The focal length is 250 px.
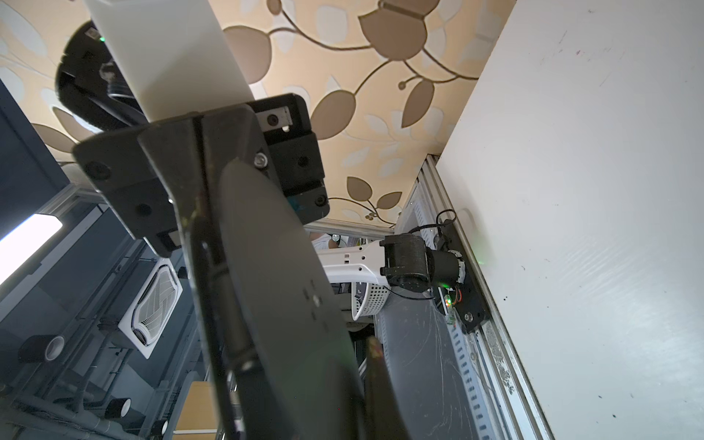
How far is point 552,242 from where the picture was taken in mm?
298

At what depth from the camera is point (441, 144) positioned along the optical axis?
645 millimetres

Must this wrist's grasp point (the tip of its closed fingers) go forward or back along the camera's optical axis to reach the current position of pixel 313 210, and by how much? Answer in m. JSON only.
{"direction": "forward", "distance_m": 0.084}

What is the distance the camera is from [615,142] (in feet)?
0.807

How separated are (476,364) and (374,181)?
477mm

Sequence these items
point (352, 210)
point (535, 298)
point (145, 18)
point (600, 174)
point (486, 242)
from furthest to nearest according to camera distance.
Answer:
point (352, 210)
point (486, 242)
point (535, 298)
point (600, 174)
point (145, 18)

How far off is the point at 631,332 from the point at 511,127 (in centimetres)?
28.1

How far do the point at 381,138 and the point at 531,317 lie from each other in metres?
0.469

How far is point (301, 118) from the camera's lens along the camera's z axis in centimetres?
16.4

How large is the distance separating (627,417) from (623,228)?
15.4 cm

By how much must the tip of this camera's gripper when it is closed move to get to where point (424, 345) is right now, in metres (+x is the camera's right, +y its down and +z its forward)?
(0.148, 0.216, 0.447)

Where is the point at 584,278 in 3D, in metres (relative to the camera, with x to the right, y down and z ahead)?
(0.238, 0.062, 0.258)

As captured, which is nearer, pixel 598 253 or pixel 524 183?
pixel 598 253

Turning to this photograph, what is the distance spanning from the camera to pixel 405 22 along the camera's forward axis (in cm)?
47.5

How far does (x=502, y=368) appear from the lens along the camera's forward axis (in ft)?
1.121

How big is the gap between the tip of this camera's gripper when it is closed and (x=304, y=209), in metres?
0.105

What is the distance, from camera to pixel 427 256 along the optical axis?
43.8 centimetres

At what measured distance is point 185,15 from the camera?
10.4 centimetres

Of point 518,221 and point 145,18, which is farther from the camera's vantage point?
point 518,221

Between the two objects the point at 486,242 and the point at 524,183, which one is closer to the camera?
the point at 524,183

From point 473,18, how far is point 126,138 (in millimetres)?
584

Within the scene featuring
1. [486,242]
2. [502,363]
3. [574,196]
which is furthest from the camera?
[486,242]

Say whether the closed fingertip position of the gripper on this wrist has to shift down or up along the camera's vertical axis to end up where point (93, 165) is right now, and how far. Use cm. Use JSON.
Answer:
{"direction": "up", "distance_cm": 7.0}

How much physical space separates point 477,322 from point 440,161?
0.344m

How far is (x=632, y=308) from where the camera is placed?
8.59 inches

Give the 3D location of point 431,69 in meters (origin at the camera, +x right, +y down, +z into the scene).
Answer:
(0.158, -0.293, 0.530)

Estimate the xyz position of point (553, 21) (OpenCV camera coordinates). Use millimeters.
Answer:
(266, -247, 335)
